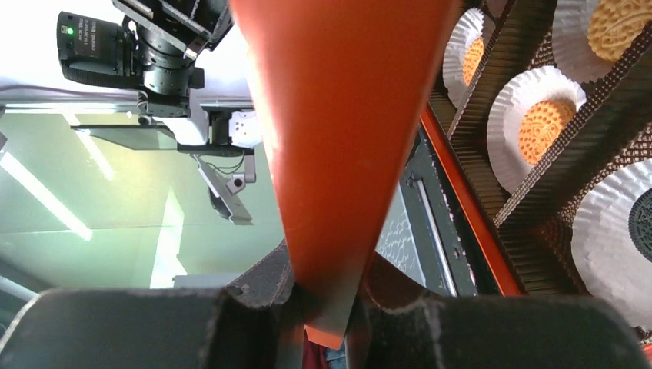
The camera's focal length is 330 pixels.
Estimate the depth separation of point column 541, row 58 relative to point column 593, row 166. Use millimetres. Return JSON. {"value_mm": 42}
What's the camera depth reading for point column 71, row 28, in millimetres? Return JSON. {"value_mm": 303}
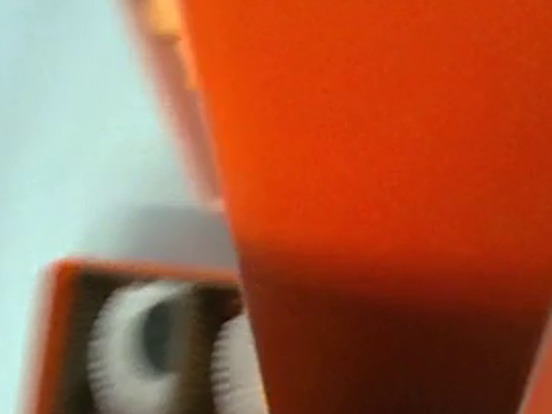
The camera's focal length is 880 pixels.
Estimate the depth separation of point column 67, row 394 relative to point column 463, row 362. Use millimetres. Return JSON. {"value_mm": 484}
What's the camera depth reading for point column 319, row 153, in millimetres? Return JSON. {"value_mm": 52}
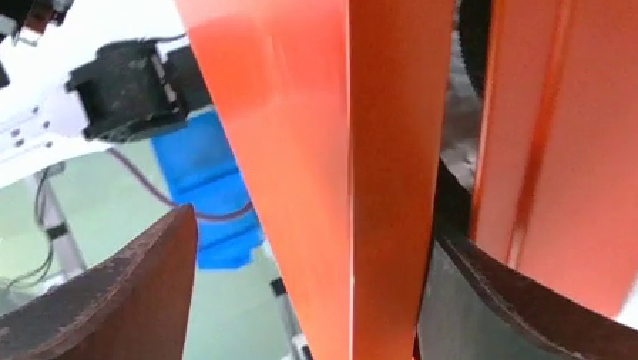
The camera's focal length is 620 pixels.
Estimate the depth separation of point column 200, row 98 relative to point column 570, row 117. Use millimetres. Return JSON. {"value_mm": 464}
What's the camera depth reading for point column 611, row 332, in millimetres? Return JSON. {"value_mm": 80}
